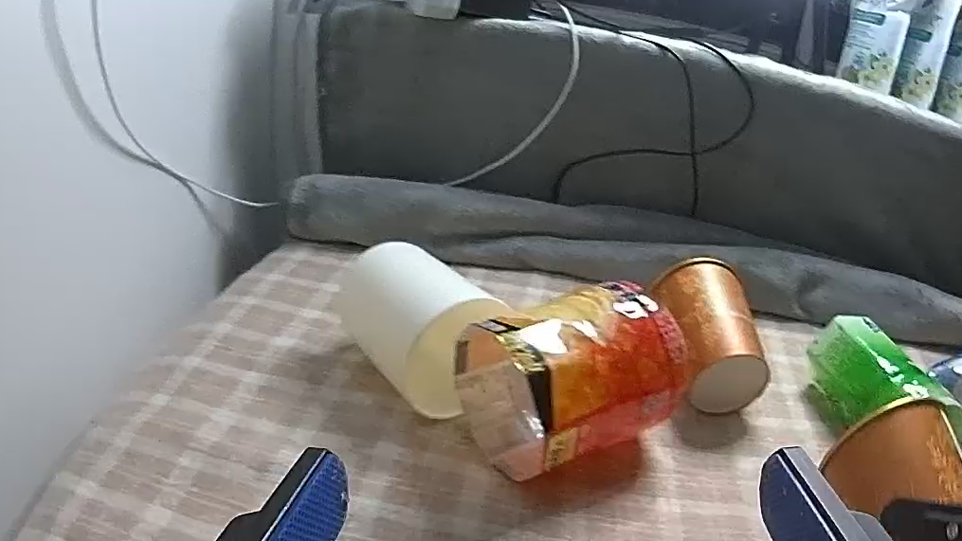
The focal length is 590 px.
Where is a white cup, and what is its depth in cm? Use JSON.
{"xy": [400, 303], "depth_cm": 29.8}
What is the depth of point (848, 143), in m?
0.453
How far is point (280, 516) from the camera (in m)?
0.086
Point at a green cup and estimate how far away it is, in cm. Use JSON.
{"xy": [862, 372], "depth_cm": 33.0}
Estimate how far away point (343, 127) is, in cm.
49.5
